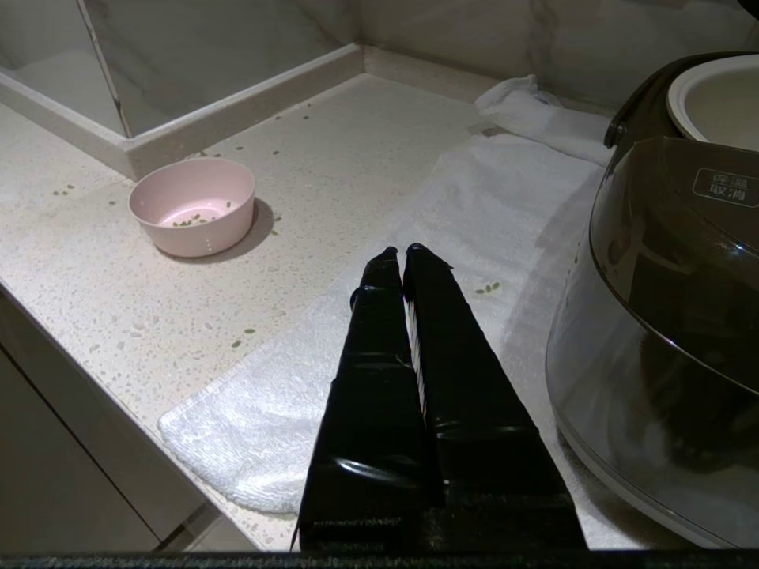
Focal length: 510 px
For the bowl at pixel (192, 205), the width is 4.7 in.
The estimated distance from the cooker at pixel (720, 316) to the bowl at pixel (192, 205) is 19.1 in.
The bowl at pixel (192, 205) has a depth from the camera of 21.1 in.
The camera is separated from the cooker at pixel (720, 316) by 6.9 in.
